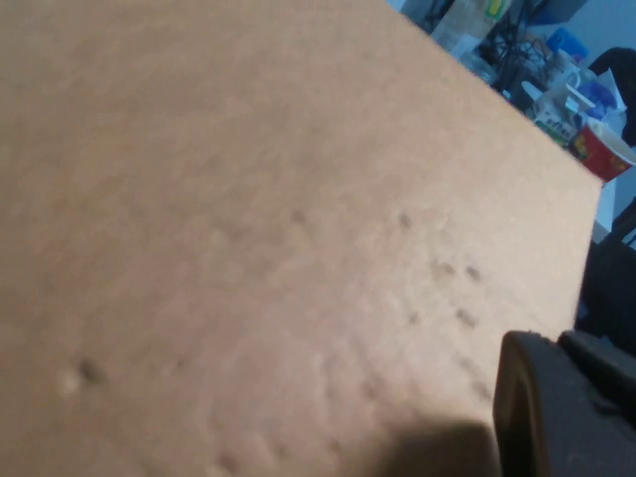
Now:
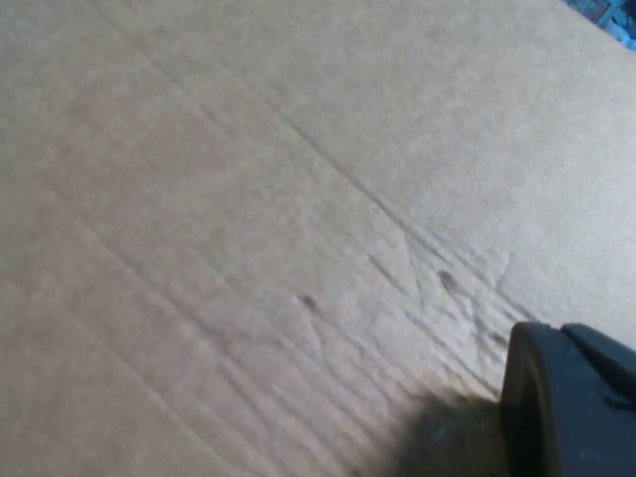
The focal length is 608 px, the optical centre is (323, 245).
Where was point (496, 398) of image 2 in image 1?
on the gripper
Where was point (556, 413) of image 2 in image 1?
on the gripper
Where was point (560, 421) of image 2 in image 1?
on the gripper
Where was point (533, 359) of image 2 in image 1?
on the gripper
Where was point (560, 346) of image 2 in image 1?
on the gripper
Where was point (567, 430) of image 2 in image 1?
on the gripper
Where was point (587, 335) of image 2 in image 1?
on the gripper
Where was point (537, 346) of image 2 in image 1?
on the gripper
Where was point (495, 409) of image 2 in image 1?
on the gripper
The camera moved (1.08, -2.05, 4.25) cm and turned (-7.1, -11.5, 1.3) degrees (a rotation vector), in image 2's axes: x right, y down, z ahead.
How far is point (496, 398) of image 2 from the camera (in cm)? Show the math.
Same point in image 1: it moves with the camera, so can't triangulate
Estimated depth ≈ 11.7 cm
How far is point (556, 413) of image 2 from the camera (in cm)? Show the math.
Same point in image 1: it moves with the camera, so can't triangulate
Estimated depth ≈ 8.2 cm
